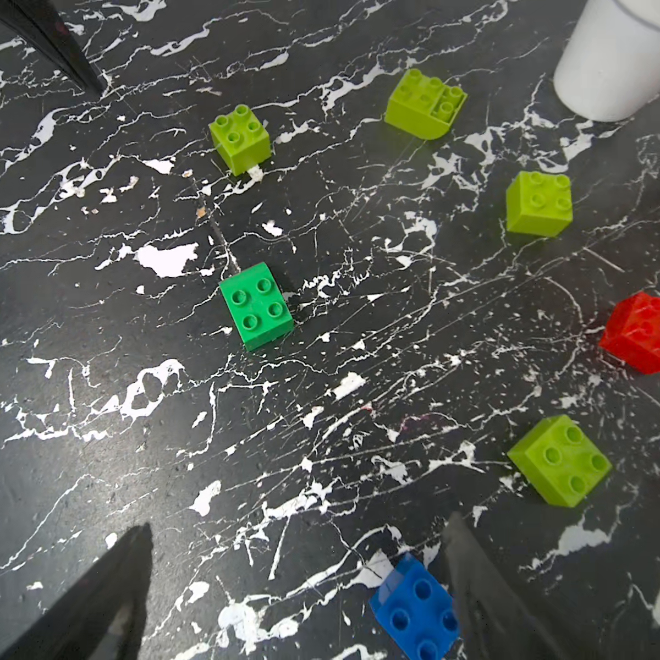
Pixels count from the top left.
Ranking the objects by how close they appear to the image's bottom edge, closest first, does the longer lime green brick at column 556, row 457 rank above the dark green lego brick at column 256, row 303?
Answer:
yes
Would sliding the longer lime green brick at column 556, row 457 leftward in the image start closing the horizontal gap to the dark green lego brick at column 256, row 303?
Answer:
yes
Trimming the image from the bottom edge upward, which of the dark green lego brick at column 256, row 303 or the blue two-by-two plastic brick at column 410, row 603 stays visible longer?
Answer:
the dark green lego brick
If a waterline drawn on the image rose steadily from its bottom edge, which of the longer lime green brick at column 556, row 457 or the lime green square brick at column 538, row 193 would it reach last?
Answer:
the lime green square brick
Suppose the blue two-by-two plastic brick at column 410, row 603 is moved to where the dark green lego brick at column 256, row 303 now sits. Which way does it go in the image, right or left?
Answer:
left
